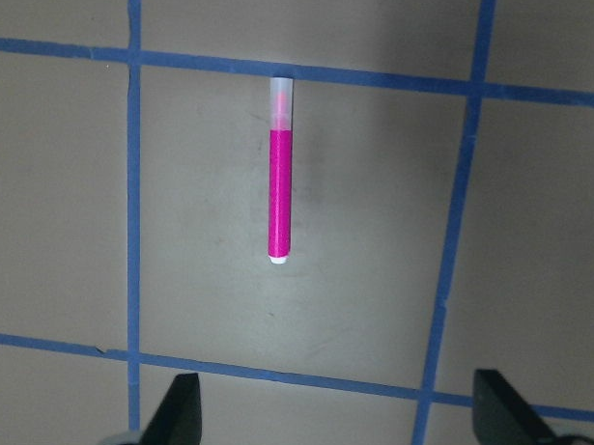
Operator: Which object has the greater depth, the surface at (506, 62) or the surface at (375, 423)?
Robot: surface at (375, 423)
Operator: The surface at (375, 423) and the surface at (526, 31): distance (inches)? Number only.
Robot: 12.9
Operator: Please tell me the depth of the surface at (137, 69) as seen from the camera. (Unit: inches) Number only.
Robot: 12.8
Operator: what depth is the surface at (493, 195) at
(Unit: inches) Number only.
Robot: 12.9
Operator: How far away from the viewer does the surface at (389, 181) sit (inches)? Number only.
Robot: 13.1
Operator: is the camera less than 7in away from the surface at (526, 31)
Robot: No.
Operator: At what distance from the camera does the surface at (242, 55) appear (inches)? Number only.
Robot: 12.5
